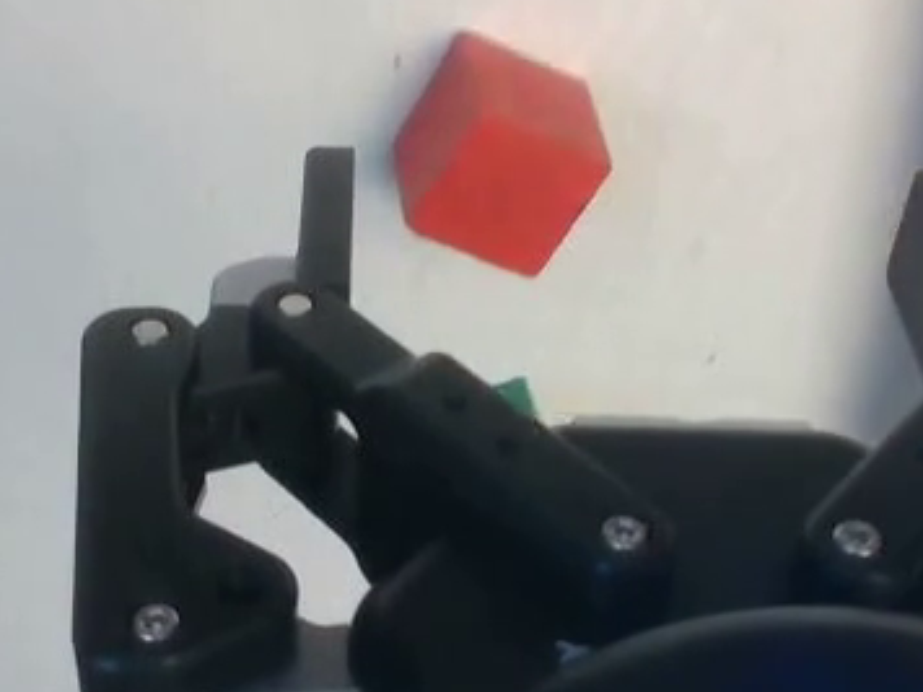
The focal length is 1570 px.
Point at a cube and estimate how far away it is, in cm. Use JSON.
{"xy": [501, 159], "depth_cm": 47.9}
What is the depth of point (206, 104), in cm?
51.4
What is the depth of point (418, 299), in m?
0.577
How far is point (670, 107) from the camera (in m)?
0.530
